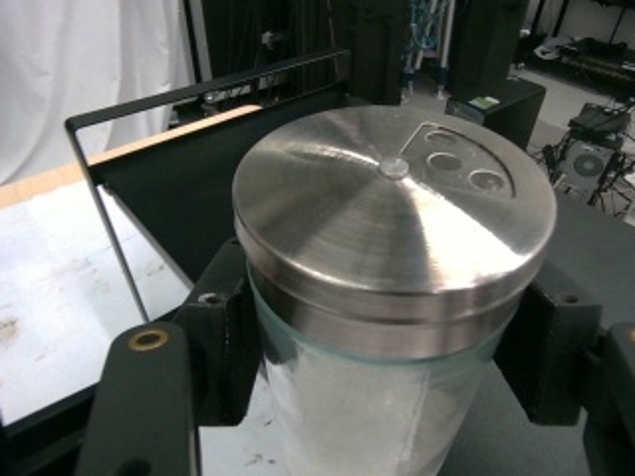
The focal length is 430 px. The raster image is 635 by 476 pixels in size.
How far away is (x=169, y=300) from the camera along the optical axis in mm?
378

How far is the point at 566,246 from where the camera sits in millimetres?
215

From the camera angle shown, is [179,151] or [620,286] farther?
[179,151]

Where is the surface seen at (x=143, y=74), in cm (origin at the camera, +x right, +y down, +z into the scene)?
(-65.1, -61.7, 163.5)

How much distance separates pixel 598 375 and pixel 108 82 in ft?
5.836

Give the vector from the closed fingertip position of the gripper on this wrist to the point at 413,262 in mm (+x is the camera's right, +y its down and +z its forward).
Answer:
(0, -3, -55)

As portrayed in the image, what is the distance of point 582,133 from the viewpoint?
4.386 feet

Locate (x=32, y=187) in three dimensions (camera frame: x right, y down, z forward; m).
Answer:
(-0.345, -0.062, 0.531)

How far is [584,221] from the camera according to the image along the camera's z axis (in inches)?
9.10

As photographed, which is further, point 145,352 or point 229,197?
point 229,197

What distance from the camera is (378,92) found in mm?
2006

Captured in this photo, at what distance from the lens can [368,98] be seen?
200.1 cm

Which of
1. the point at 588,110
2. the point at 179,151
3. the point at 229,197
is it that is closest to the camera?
the point at 229,197

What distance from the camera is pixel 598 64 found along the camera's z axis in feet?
7.669

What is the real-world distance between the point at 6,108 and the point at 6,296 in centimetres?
141.1

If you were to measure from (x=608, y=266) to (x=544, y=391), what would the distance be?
0.547ft

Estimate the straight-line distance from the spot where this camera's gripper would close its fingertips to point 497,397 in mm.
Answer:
84

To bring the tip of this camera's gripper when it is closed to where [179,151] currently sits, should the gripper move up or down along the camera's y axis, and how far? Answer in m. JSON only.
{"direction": "up", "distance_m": 0.062}

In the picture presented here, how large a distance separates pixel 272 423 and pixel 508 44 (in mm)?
2373

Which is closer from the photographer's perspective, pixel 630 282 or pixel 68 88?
pixel 630 282

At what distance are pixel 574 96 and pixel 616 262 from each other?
2678mm

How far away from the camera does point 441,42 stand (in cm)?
216.5

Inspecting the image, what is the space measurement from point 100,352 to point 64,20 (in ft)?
4.965

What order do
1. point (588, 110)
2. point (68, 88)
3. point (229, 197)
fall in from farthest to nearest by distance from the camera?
point (68, 88)
point (588, 110)
point (229, 197)

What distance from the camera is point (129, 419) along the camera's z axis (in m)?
0.052

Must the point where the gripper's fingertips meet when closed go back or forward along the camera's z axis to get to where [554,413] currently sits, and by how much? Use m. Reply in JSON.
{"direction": "back", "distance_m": 0.038}

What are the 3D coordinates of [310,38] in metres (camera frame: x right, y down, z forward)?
(-0.023, -0.716, 1.543)
